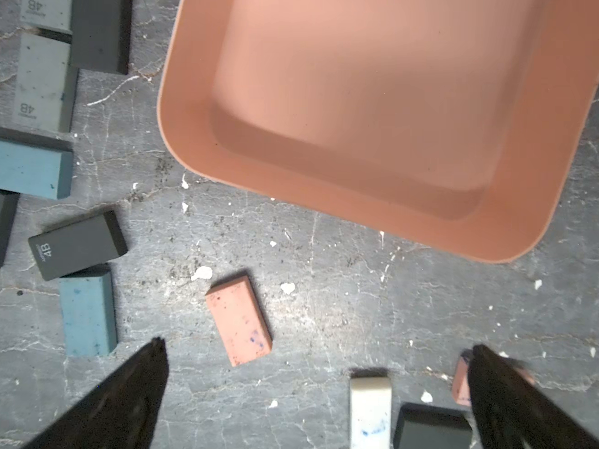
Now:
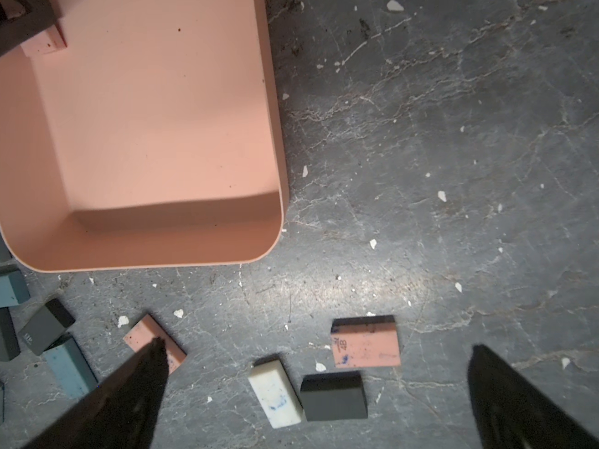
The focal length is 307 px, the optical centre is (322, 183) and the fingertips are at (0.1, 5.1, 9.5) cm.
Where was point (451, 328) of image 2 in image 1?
[569, 390]
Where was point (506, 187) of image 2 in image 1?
out of view
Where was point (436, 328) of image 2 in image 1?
[557, 386]
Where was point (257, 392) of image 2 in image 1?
[354, 410]
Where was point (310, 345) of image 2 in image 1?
[427, 370]
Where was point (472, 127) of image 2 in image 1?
out of view
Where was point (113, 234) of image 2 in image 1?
[253, 161]
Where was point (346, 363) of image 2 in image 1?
[470, 400]
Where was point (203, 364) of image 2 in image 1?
[287, 359]
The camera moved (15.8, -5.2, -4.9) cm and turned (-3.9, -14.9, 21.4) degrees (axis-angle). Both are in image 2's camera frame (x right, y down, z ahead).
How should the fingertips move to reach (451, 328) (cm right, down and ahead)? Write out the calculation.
In image 1: (569, 390)
Lens distortion: small
With the camera's turn undone = (569, 390) rotated by (3.9, 14.9, -21.4) degrees = (808, 275)
Parallax in x = 808 - 451 = 357 px
Pixels from centre = 808 - 322 = 486 px
Depth = (focal length * move right - pixels from centre * move ahead) / parallax = (307 * 15.8 - 486 * (-4.9)) / 357 = (4850.6 - (-2381.4)) / 357 = 7232 / 357 = 20.3 cm
Right of the camera ~ 8.6 cm
Down from the camera ~ 9.0 cm
From the fingertips = (right, down, depth) - fingertips = (8.6, 9.0, 20.3) - (0.1, 5.1, 9.5) = (8.5, 3.9, 10.8) cm
Between the fingers? no
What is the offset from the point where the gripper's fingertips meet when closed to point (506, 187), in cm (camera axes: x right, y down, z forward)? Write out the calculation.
In image 1: out of view, so can't triangulate
Depth by eye ~ 18.2 cm
Right of the camera = (x - centre x) * depth / focal length = (506 - 322) * 18.2 / 307 = 10.9 cm
Down from the camera = (y - centre y) * depth / focal length = (187 - 183) * 18.2 / 307 = 0.2 cm
From the fingertips = (right, down, depth) - fingertips = (10.9, 0.2, 18.2) - (0.1, 5.1, 9.5) = (10.8, -4.9, 8.7) cm
Between the fingers? no
